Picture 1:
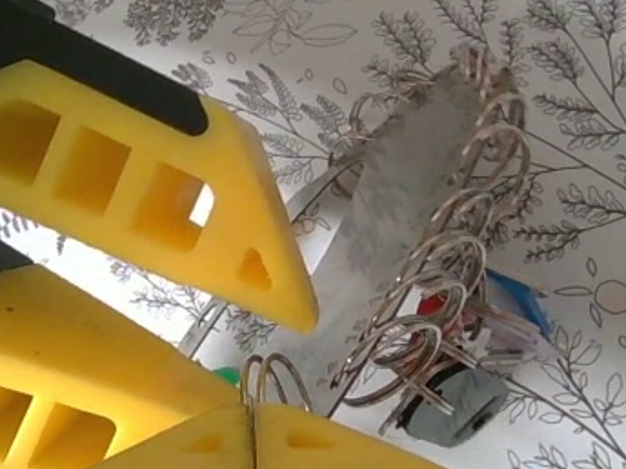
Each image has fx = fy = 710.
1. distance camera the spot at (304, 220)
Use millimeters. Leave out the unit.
242
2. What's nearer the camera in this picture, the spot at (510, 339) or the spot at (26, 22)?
spot at (26, 22)
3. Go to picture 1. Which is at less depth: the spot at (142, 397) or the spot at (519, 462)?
spot at (142, 397)
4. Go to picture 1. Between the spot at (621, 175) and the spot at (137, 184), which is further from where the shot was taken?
spot at (621, 175)
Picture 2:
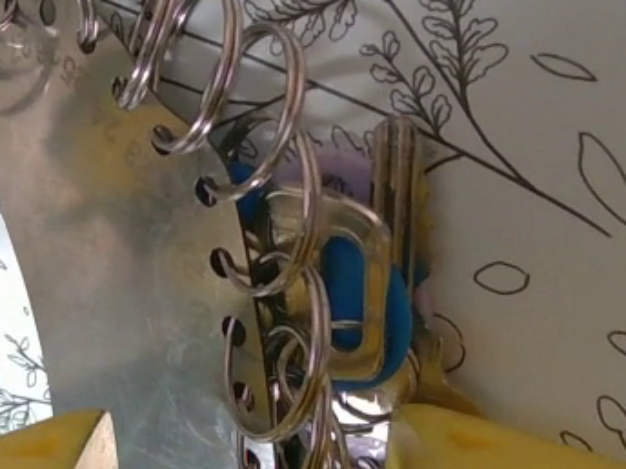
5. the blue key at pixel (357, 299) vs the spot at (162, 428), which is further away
spot at (162, 428)
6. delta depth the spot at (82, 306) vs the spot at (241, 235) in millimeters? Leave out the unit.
24
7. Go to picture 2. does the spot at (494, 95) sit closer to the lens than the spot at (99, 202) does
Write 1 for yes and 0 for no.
1
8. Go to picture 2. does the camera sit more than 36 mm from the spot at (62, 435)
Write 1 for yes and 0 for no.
1
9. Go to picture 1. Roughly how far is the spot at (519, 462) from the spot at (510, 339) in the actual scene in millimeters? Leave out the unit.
34
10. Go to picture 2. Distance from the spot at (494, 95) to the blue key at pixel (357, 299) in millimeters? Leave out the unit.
30
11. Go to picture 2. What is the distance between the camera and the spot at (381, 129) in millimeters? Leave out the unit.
89
